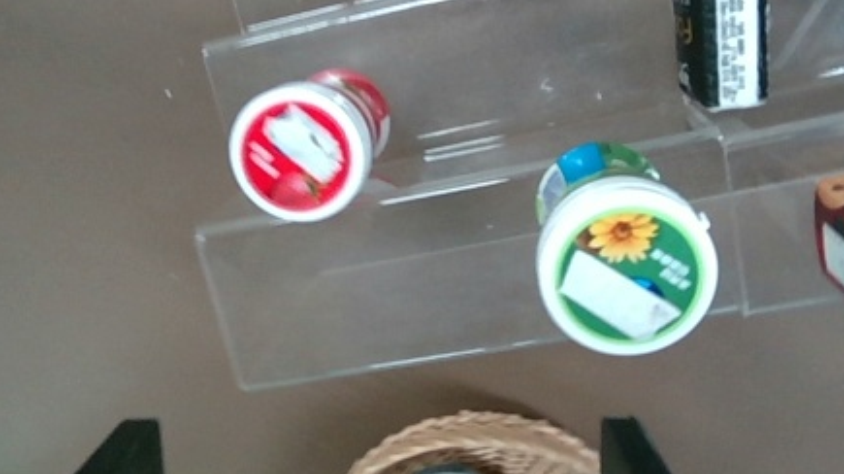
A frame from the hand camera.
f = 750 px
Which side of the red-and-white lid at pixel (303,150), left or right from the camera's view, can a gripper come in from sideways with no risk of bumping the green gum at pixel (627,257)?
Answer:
Left.
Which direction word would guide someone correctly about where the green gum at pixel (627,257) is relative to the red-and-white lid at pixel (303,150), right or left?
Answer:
Right.
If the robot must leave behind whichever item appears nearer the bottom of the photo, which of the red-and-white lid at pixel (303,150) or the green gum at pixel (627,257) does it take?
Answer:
The red-and-white lid.
